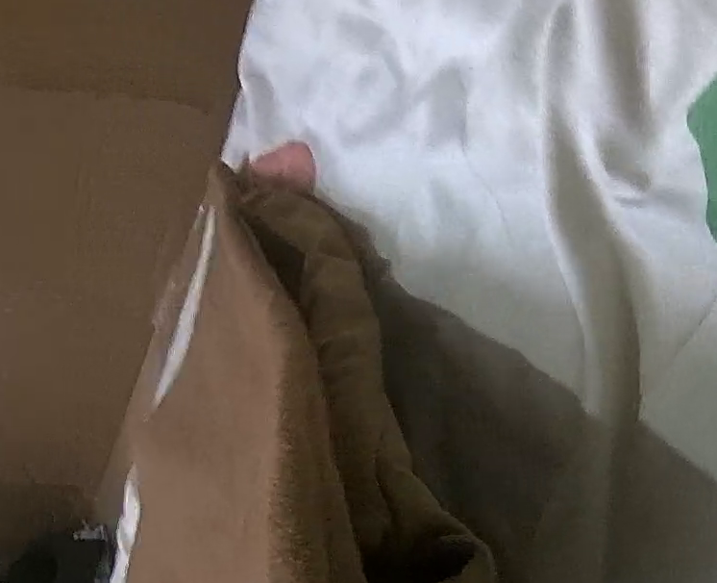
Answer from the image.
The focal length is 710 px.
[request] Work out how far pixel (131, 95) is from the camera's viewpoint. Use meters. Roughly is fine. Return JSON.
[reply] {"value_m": 0.44}
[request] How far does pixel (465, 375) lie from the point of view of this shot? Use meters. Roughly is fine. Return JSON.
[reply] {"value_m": 0.21}
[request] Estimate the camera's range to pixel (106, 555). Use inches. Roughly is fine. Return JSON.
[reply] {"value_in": 28}
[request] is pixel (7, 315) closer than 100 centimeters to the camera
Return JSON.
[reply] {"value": true}
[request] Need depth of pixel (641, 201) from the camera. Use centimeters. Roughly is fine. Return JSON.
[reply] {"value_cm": 16}
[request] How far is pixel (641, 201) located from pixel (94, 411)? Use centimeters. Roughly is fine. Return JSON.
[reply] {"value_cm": 63}
